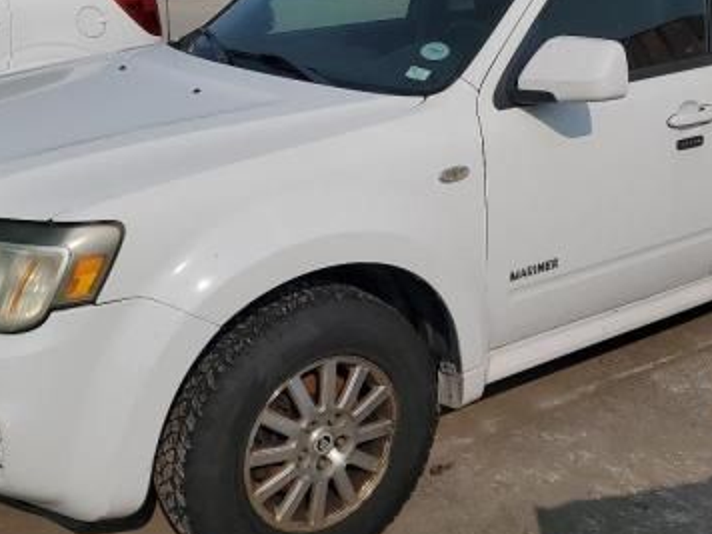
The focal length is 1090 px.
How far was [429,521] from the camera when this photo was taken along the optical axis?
3.30m

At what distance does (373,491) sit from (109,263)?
3.41 ft

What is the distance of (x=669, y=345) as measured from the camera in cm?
454

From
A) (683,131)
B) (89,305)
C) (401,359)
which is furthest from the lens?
(683,131)

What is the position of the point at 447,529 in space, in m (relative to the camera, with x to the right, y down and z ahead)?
(0.27, 0.78, 3.26)

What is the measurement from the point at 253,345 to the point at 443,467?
113 centimetres

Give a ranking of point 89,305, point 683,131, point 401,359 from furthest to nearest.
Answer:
point 683,131
point 401,359
point 89,305

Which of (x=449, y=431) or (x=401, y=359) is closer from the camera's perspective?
(x=401, y=359)

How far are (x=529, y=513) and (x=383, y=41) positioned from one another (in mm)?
1550

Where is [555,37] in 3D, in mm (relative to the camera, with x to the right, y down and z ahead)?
(606, -700, 3253)

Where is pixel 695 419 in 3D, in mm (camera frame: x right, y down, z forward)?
(1228, 550, 3910)

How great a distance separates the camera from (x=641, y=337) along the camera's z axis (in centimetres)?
461

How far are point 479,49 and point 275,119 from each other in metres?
0.67

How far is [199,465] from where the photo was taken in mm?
2703

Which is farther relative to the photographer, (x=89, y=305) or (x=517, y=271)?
(x=517, y=271)

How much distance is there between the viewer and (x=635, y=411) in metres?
3.96

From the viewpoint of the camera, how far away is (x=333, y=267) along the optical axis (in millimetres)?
2846

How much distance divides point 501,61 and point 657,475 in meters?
1.45

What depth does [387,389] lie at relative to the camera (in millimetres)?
3012

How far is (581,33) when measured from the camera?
11.0 feet

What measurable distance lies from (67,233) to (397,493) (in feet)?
4.05

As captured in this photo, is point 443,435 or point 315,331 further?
point 443,435

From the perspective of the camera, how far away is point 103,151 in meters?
2.75
